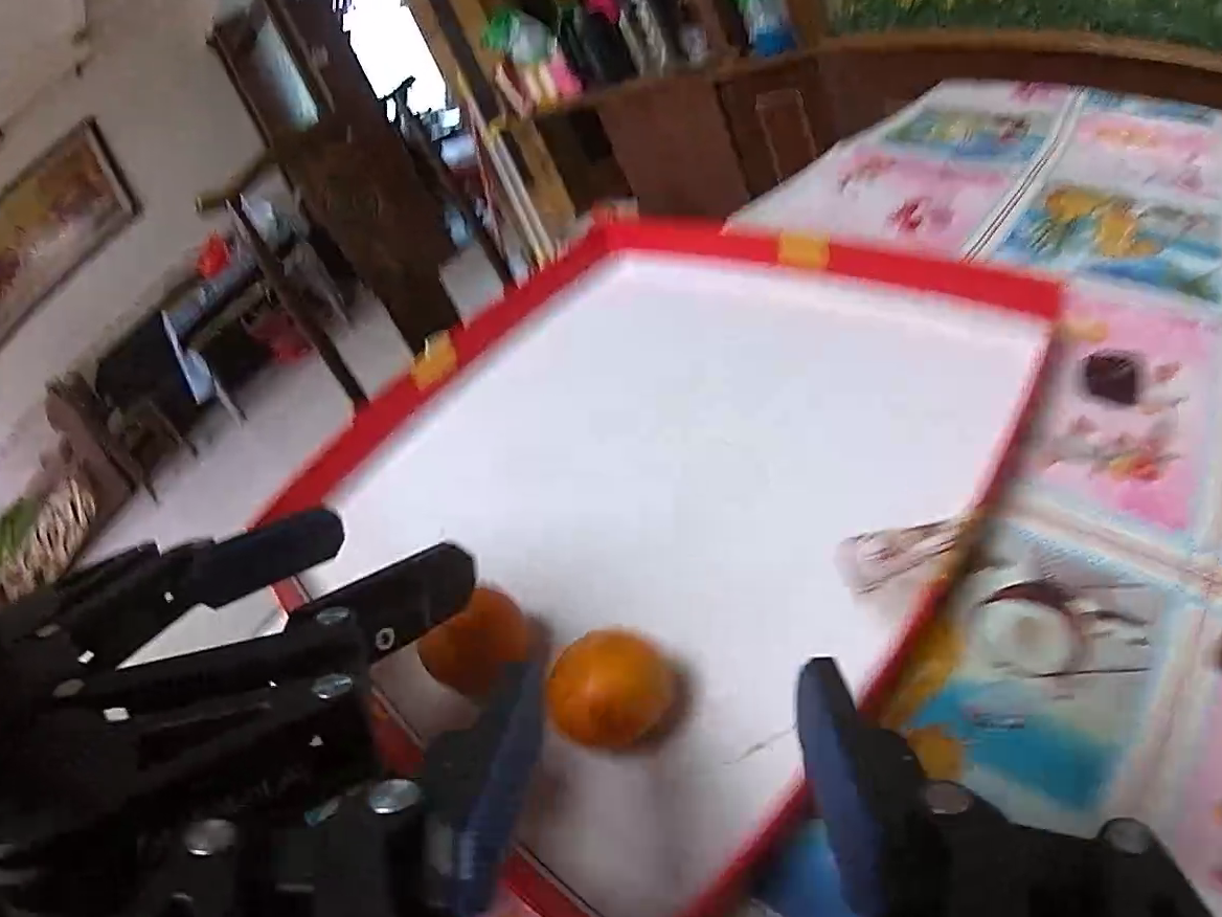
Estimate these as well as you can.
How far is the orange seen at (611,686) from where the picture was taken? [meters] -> 0.150 m
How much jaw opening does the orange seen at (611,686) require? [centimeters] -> 3.1 cm
